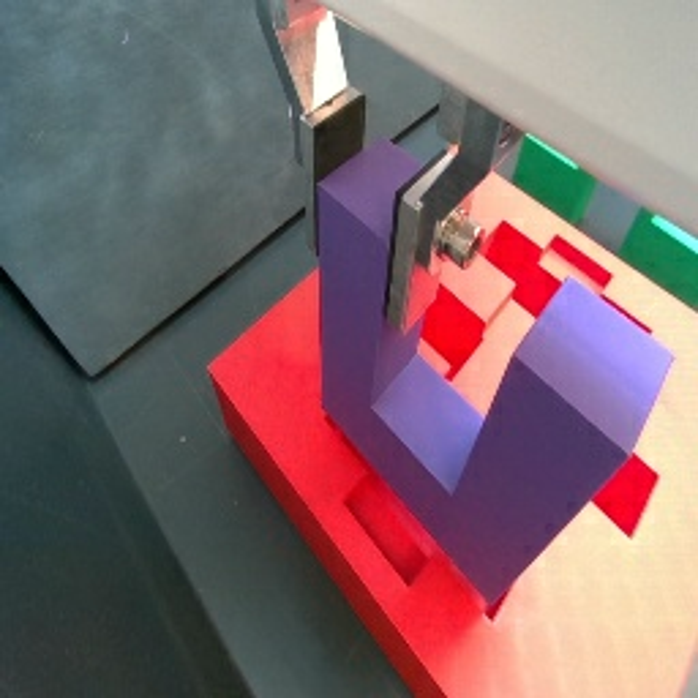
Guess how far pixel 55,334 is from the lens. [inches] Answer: Somewhere near 11.1 in.
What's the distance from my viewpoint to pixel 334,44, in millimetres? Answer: Close to 130 mm.
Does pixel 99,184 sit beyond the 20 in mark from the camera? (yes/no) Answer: No.
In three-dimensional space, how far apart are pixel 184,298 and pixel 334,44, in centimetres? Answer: Best guess: 22.7 cm.
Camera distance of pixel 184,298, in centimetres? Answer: Estimated at 32.1 cm.
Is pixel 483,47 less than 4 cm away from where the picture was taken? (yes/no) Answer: No.
